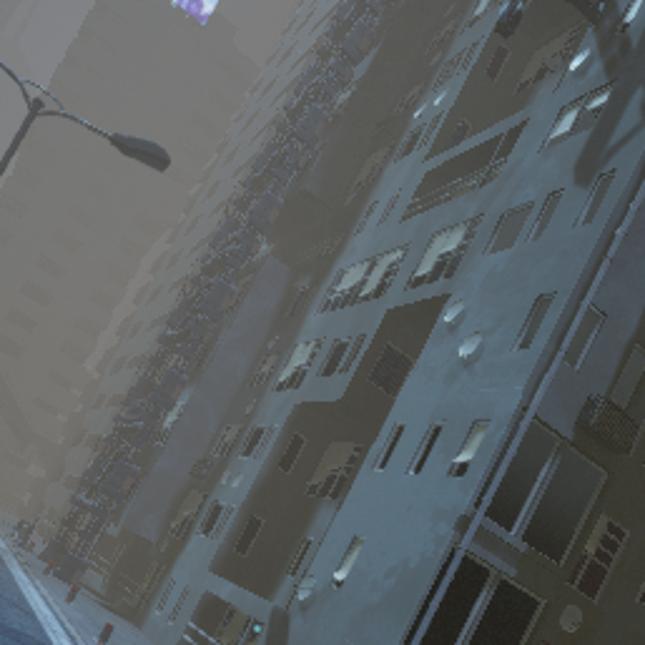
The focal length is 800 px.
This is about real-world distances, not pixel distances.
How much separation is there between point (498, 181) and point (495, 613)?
11.8 meters

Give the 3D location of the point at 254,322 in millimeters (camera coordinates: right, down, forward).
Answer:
(-2739, 203, 32079)

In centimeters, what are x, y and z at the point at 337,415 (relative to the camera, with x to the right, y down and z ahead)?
(40, 295, 2477)

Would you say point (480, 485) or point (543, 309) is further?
point (543, 309)

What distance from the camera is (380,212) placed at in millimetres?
29605

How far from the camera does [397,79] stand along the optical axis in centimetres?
3620

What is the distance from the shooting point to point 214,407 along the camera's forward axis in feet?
101

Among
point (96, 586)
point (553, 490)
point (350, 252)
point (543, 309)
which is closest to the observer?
point (553, 490)

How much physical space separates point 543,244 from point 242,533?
12.1m

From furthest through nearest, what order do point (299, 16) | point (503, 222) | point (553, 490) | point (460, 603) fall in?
point (299, 16), point (503, 222), point (553, 490), point (460, 603)

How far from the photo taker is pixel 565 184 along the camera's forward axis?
2024 centimetres

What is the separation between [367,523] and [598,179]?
28.9ft

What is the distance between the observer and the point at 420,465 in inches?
712

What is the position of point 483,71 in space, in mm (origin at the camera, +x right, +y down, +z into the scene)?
(5064, -7833, 30426)

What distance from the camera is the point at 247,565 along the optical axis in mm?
24423

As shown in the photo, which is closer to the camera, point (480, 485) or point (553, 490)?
point (480, 485)

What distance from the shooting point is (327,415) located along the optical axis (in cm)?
2531

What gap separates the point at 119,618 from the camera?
25.5 meters

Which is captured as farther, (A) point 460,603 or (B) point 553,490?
(B) point 553,490

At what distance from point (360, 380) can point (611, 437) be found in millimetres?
8141

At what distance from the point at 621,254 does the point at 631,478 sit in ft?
17.6

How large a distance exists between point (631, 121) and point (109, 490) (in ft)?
65.5

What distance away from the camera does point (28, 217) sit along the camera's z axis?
259 ft
